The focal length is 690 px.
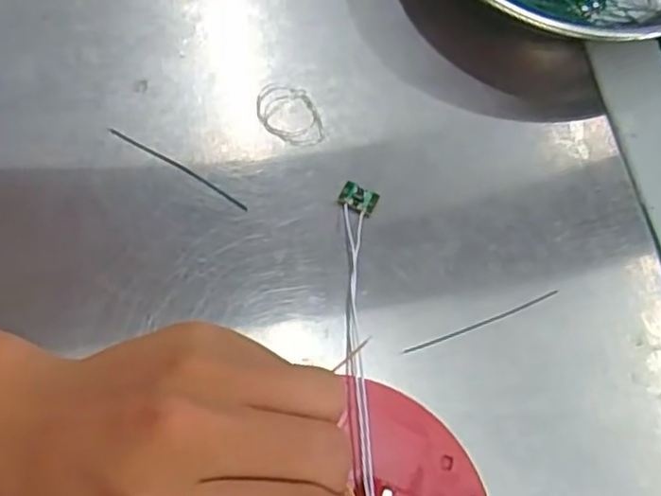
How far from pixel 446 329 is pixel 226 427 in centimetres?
12.7

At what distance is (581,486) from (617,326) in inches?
2.77

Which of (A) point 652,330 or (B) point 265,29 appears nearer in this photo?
(A) point 652,330

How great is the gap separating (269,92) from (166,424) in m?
0.184

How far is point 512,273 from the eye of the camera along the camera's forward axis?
0.308m

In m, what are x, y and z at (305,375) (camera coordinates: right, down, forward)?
(-0.008, 0.041, 0.224)

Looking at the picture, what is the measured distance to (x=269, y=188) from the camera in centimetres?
30.6

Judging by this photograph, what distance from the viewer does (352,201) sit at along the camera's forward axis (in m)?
0.307

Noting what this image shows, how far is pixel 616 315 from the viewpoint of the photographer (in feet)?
0.997

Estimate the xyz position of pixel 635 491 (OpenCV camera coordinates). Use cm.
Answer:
(12.1, 9.7, 27.7)

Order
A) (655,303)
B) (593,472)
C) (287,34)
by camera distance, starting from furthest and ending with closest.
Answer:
(287,34)
(655,303)
(593,472)

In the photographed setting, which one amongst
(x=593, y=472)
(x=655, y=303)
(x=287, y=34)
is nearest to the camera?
(x=593, y=472)

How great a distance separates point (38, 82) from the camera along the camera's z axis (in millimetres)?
317

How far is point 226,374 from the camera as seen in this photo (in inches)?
8.41

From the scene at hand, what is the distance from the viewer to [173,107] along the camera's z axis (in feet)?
1.051

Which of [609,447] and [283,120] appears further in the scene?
[283,120]

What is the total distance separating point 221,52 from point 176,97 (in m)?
0.033

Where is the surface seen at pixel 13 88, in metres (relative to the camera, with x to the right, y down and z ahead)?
(-0.145, -0.073, 0.315)

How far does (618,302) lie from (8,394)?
24.8 cm

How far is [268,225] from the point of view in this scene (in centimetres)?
30.4

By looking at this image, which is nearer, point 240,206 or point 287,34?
point 240,206

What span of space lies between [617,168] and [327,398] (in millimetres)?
198

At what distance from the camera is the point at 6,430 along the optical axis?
0.221 m
